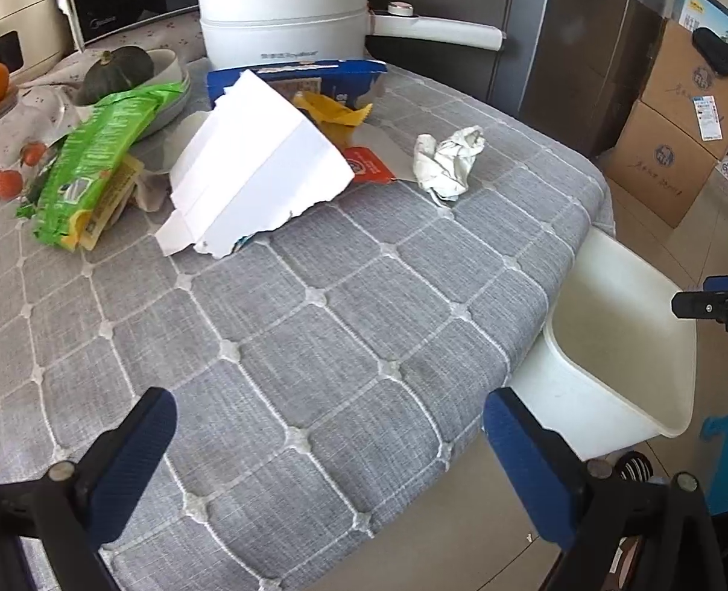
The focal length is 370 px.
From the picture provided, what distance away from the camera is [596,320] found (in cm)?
47.2

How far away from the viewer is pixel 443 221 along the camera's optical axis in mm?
287

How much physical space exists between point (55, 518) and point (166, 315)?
19.0cm

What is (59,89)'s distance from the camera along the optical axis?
12.82 inches

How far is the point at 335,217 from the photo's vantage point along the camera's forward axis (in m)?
0.282

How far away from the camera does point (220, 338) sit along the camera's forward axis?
0.211 metres

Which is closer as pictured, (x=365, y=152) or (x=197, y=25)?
(x=365, y=152)

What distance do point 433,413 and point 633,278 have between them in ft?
1.382

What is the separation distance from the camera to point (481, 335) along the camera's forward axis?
230mm

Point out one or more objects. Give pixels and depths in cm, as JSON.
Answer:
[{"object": "table", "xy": [321, 330], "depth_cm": 22.2}, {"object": "pot", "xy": [284, 11], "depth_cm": 28.3}]

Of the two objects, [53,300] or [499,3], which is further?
[499,3]

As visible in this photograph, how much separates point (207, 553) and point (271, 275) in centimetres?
17.7

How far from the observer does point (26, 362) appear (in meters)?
0.176

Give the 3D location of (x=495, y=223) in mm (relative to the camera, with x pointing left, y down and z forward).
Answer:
(-110, -59, 292)

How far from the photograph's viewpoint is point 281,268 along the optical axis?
248 mm

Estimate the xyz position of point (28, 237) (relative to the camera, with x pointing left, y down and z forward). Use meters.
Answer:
(0.320, -0.055, 0.244)

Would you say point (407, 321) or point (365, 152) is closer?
point (407, 321)

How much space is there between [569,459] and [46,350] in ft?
0.955
